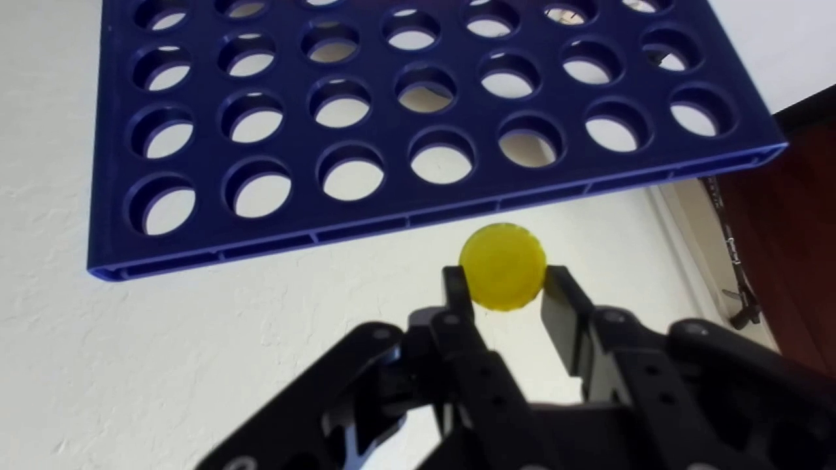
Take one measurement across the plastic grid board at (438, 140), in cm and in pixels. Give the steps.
Real size ~ 26.0 cm
Edge pixels: (95, 140), (783, 140)
Size in pixels = 783 - 95 = 688 px
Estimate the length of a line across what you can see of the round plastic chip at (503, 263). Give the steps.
Real size ~ 3.0 cm
Edge pixels: (490, 225), (519, 308)
Size in pixels = sqrt((519 - 490)**2 + (308 - 225)**2) = 88 px
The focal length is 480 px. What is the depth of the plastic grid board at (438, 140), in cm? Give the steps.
Depth = focal length * real size / size in pixels = 480 * 26.0 / 688 = 18.1 cm
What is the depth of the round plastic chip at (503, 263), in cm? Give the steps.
Depth = focal length * real size / size in pixels = 480 * 3.0 / 88 = 16.4 cm
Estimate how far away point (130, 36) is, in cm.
20.3
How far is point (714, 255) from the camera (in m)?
1.430
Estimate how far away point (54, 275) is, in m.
0.240
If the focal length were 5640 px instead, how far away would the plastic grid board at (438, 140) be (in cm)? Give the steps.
Depth = focal length * real size / size in pixels = 5640 * 26.0 / 688 = 213.1 cm
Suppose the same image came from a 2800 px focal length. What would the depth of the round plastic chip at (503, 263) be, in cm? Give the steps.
Depth = focal length * real size / size in pixels = 2800 * 3.0 / 88 = 95.5 cm
